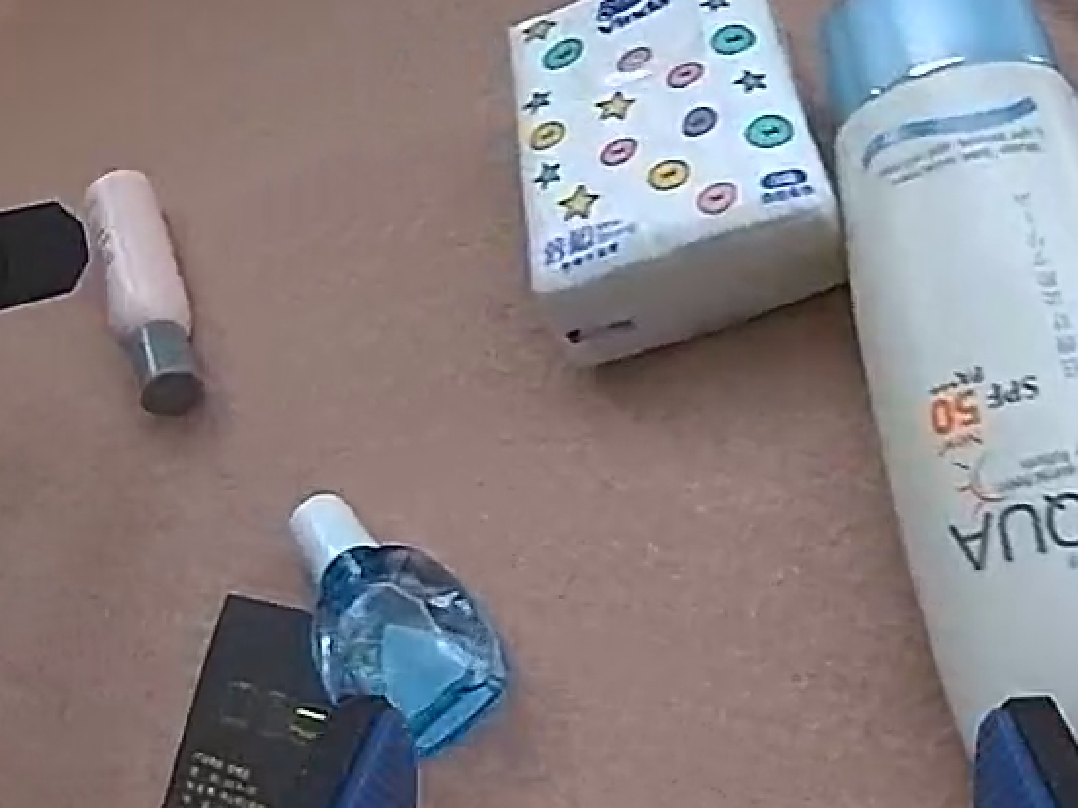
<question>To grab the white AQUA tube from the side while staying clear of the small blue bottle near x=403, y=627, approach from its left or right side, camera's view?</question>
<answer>right</answer>
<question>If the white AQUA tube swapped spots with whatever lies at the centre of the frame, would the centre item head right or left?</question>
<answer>right</answer>
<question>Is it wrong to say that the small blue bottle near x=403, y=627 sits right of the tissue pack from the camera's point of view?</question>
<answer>yes</answer>
